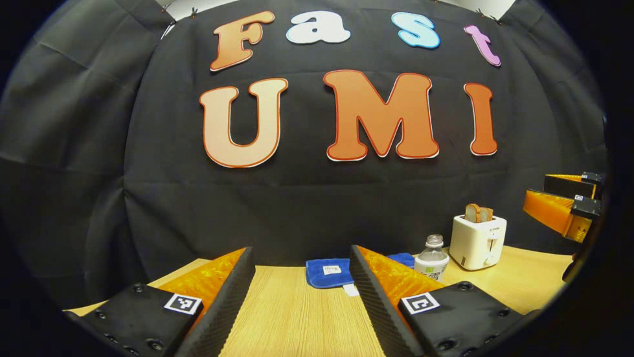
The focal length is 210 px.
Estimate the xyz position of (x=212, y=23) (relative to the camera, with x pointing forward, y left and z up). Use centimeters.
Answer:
(57.1, 44.7, 76.5)

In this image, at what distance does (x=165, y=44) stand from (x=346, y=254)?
123.7cm

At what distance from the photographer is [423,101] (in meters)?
0.565

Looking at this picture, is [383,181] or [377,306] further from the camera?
[383,181]

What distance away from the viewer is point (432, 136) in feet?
1.877

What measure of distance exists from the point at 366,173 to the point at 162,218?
74.5cm

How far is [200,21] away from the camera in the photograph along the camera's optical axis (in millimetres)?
559

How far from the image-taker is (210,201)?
632mm

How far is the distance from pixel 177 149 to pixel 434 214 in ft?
3.013

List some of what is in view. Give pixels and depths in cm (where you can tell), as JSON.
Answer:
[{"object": "blue cloth", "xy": [328, 271], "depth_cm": 57.5}, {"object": "light wooden table", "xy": [287, 320]}, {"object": "white toaster", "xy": [477, 241]}]

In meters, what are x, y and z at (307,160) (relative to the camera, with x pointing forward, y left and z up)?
(0.627, 0.029, 0.062)

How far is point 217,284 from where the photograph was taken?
0.093m

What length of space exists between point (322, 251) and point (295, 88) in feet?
2.016

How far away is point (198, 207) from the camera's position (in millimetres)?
629

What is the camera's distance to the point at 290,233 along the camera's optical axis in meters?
0.651

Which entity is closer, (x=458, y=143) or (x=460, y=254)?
(x=460, y=254)

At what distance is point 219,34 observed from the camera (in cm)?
58.0

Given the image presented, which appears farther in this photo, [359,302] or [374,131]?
[374,131]
